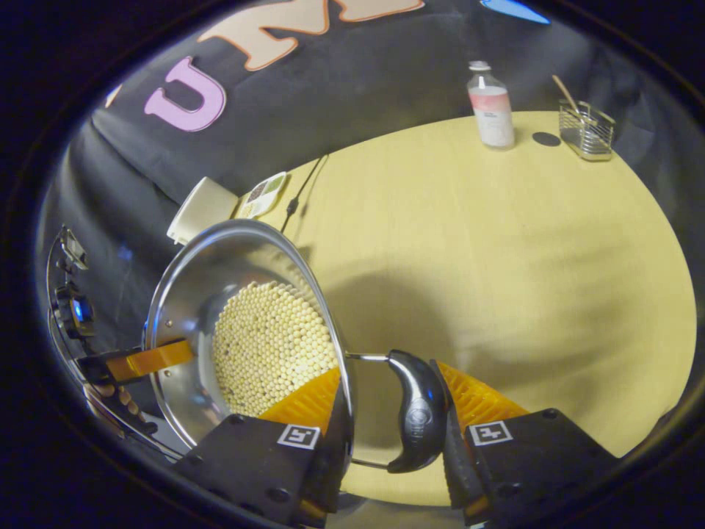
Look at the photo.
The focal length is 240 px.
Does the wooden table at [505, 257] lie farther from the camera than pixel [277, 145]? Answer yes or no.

No.

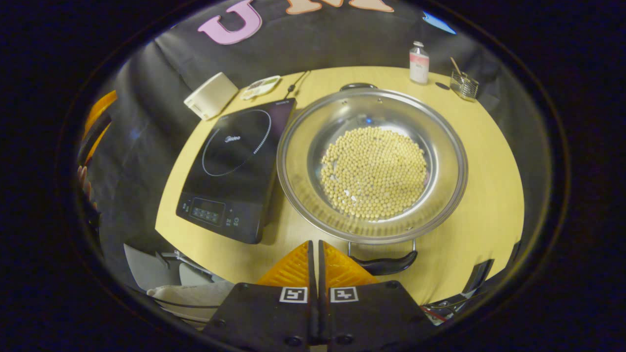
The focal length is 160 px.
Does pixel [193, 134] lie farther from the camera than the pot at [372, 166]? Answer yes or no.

Yes.

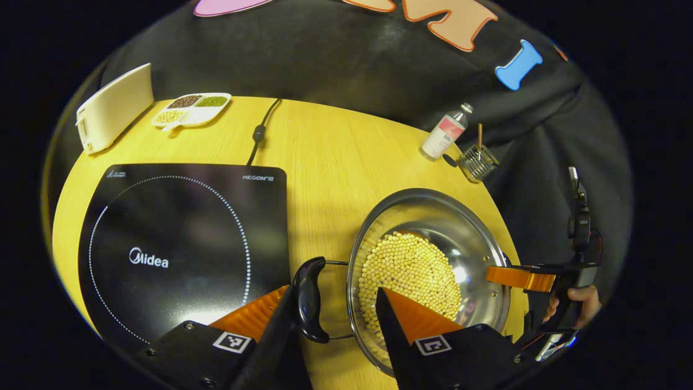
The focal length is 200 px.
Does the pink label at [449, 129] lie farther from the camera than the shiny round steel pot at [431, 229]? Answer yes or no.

Yes.

